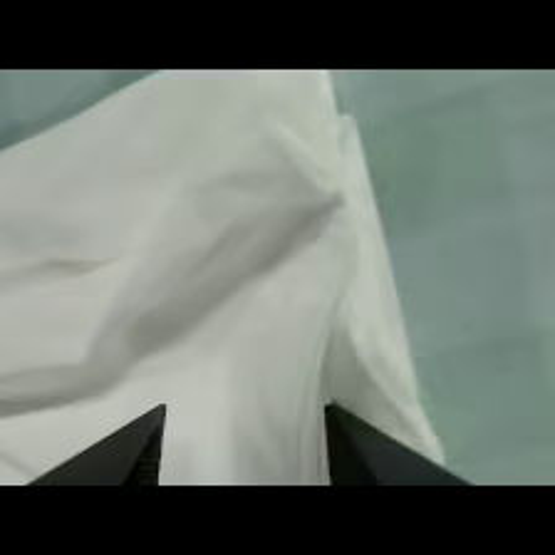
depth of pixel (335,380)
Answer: 20.5 cm
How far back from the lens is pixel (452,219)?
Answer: 19.1 cm
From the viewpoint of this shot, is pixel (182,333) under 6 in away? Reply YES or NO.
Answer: NO
